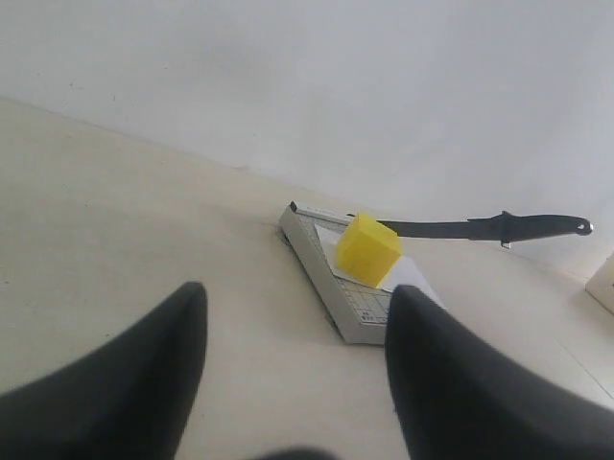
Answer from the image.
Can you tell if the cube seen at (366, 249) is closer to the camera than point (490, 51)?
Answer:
yes
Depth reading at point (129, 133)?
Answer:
677 mm
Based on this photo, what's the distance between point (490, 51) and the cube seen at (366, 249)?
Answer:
453 mm
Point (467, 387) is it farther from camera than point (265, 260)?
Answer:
no
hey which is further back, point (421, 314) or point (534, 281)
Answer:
point (534, 281)
